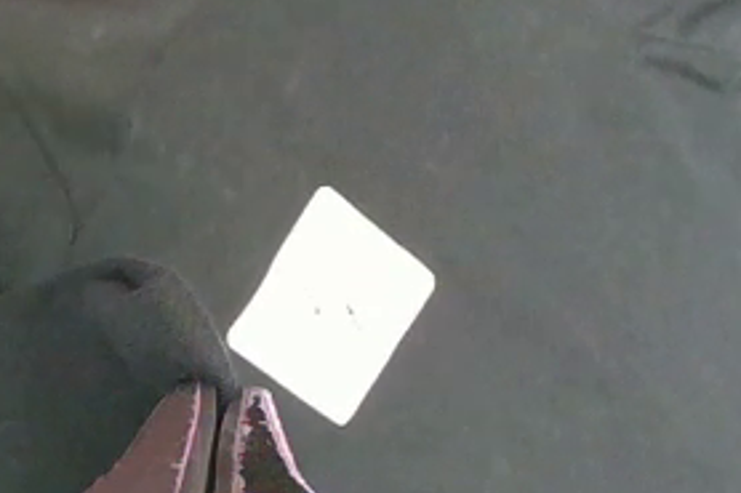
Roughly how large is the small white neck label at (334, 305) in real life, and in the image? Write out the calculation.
Actual size ≈ 5.0 cm
Opposite edges: (283, 386), (382, 231)
Size in the image = √((382 - 283)² + (386 - 231)²) = 184 px
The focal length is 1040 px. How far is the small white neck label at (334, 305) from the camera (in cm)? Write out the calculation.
Distance from the camera = focal length · actual size / size in the image = 1040 · 5.0 / 184 = 28.3 cm
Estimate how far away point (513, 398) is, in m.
0.322
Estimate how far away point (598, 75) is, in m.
0.313
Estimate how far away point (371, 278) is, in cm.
28.7
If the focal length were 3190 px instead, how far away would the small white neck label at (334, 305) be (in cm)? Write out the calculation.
Distance from the camera = focal length · actual size / size in the image = 3190 · 5.0 / 184 = 86.7 cm
